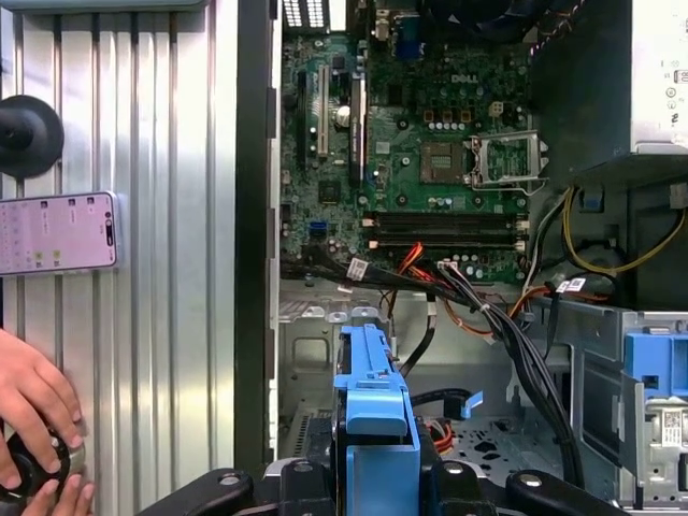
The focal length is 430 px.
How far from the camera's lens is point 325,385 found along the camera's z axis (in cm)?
43.2

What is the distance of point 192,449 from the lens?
1.437 ft

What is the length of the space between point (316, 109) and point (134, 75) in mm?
194

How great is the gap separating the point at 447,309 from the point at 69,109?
43.1 cm

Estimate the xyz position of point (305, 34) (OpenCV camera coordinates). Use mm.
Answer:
(-35, -224, 418)

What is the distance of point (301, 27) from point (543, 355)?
373mm

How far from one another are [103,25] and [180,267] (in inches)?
10.23

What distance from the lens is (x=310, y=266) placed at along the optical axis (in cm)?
37.7

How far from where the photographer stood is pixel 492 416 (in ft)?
1.43

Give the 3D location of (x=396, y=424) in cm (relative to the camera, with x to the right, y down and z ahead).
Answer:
(1.5, 4.5, 11.8)

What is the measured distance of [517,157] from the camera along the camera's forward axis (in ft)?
1.37

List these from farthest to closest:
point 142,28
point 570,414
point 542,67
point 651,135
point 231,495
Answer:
point 142,28
point 542,67
point 570,414
point 651,135
point 231,495

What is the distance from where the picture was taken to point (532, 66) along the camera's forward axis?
0.42m

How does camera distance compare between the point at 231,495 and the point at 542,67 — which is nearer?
the point at 231,495

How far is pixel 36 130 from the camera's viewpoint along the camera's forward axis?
42.5 centimetres

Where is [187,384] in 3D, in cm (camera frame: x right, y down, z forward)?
(-15.8, 12.5, 43.6)

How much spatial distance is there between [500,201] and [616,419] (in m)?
0.22

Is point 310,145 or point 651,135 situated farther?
point 310,145

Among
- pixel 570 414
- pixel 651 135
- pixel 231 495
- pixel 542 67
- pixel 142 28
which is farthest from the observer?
pixel 142 28

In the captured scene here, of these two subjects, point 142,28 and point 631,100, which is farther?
point 142,28

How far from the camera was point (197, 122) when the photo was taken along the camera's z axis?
1.421ft

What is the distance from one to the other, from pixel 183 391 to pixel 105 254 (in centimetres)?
15.9

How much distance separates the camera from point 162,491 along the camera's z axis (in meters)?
0.44
